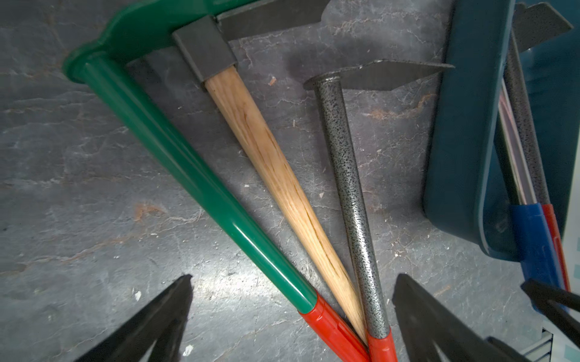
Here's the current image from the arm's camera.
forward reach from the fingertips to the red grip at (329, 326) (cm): 4.6
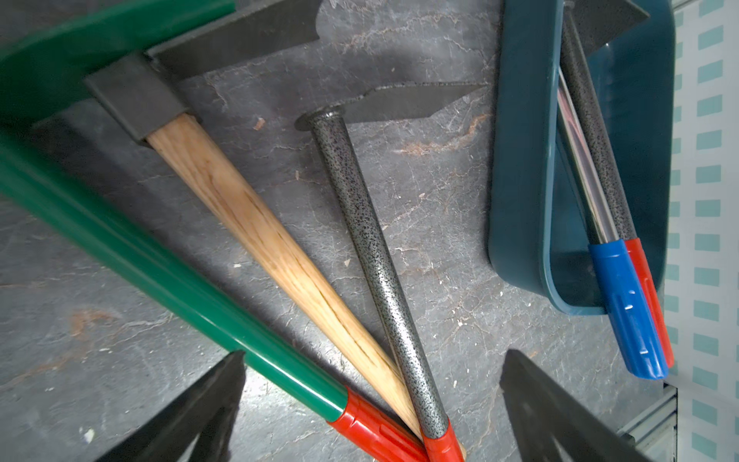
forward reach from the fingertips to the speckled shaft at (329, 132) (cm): 9.9
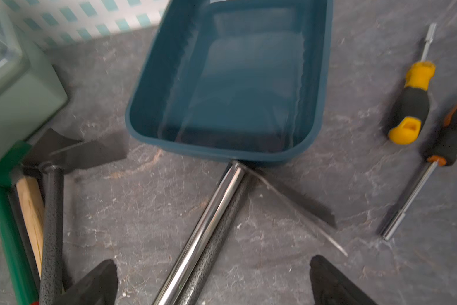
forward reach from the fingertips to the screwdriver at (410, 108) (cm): 17.0
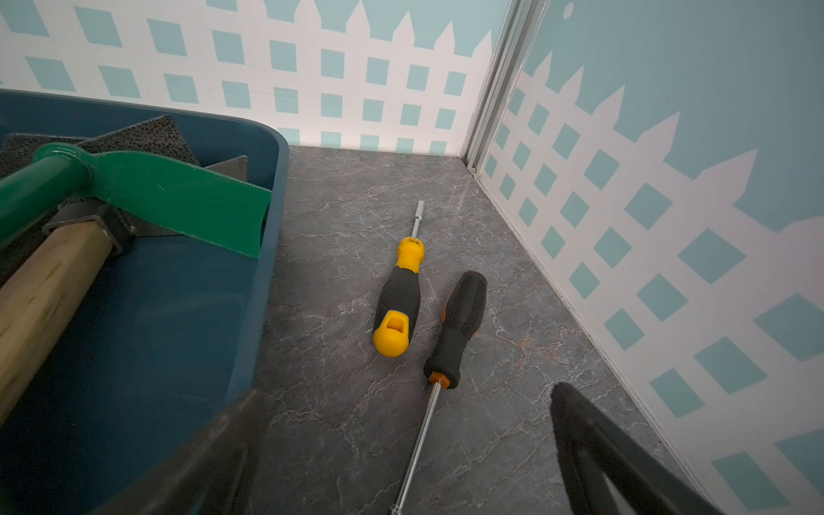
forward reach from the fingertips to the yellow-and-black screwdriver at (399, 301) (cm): 11.0
